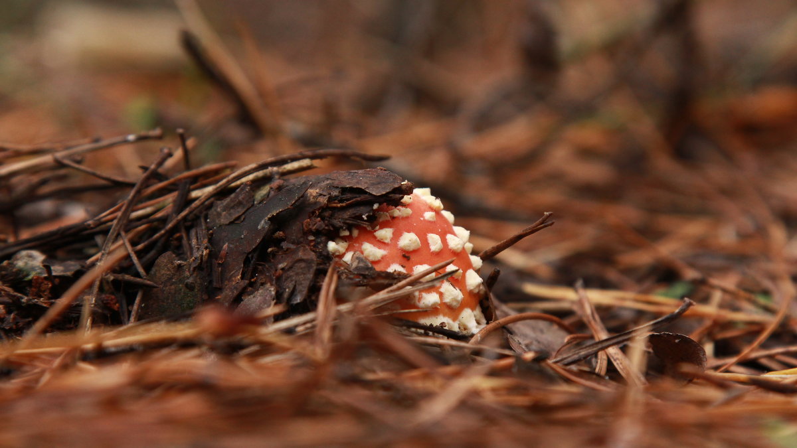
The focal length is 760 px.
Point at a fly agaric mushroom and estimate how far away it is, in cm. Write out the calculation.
Pixel: (416, 253)
Endpoints: (374, 206), (485, 320)
Apparent size = sqrt((485 - 374)^2 + (320 - 206)^2) = 159 px
Actual size ≈ 4.8 cm
Depth = focal length * actual size / apparent size = 760 * 4.8 / 159 = 22.9 cm
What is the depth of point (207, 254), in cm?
22.1
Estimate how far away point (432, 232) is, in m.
0.23
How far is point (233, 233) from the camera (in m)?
0.23
